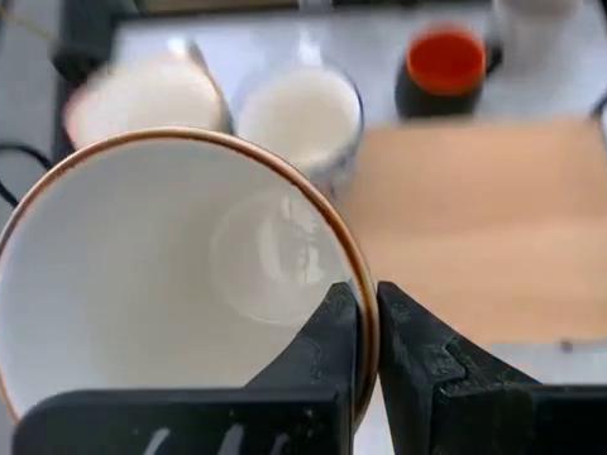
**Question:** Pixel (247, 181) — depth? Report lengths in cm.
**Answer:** 12.6

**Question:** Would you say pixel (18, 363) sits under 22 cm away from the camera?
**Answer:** yes

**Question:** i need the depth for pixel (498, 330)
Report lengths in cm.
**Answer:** 30.0

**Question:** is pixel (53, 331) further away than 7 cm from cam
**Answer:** yes

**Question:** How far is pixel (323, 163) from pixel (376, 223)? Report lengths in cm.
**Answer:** 10.8

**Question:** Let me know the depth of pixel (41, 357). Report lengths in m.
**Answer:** 0.128

